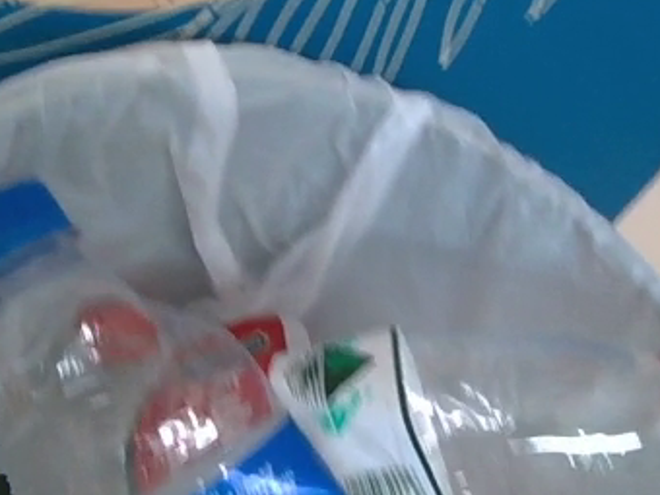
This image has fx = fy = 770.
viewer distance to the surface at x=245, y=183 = 27.3 centimeters
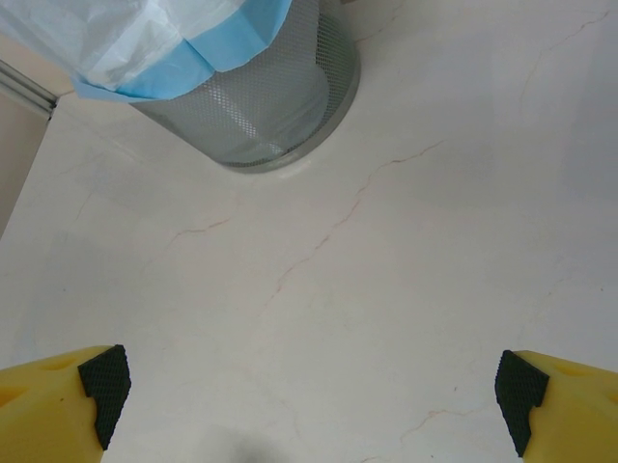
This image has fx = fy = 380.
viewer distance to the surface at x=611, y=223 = 25.8 centimeters
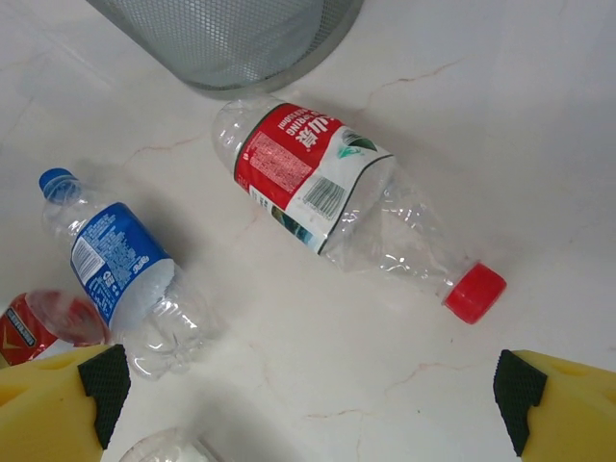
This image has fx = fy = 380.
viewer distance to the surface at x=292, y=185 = 25.2 centimeters
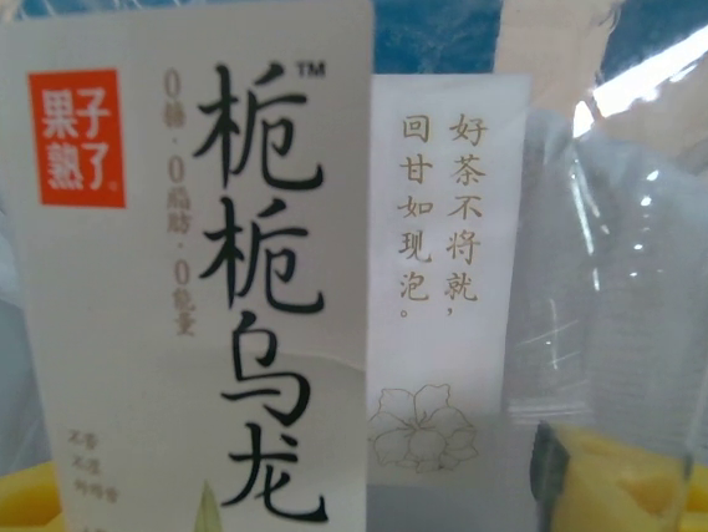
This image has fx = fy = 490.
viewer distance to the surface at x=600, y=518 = 6.3 centimeters
